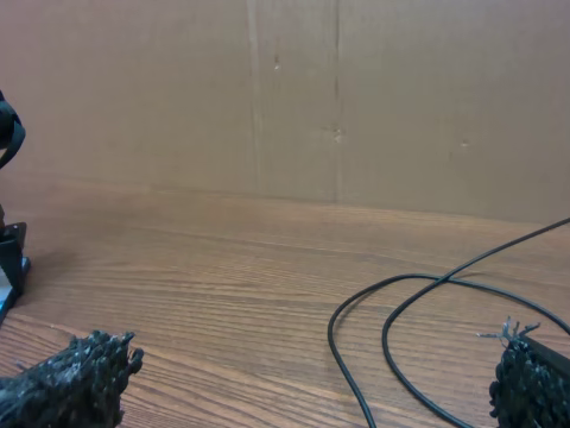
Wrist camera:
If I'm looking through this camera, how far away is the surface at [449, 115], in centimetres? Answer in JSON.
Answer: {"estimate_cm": 53.1}
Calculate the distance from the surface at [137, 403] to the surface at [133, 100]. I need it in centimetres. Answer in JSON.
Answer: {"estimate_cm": 57.0}
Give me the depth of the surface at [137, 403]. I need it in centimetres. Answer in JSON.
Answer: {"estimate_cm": 32.5}
